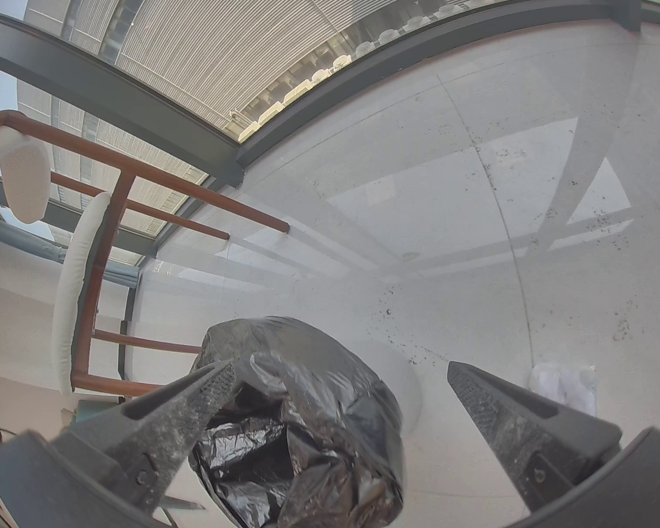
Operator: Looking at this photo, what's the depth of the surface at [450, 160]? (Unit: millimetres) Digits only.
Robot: 356
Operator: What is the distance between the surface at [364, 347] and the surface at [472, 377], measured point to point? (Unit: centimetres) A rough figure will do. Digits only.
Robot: 33
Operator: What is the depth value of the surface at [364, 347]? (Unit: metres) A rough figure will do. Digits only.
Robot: 0.38
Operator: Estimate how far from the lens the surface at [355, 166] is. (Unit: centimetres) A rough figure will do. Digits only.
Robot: 49
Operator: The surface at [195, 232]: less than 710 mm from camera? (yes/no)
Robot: no
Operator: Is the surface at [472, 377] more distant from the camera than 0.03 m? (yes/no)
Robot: yes
